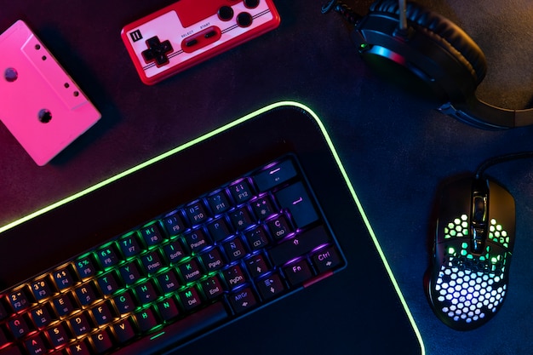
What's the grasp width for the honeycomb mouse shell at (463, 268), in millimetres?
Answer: Approximately 59 mm.
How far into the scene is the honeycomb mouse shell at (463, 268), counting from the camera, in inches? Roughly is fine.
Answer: Approximately 24 in.
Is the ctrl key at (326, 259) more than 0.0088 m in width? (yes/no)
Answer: Yes.
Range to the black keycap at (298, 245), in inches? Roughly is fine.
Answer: Approximately 24 in.
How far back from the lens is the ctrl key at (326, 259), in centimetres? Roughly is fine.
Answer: Approximately 60 cm.
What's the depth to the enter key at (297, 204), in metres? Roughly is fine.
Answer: Approximately 0.60 m.
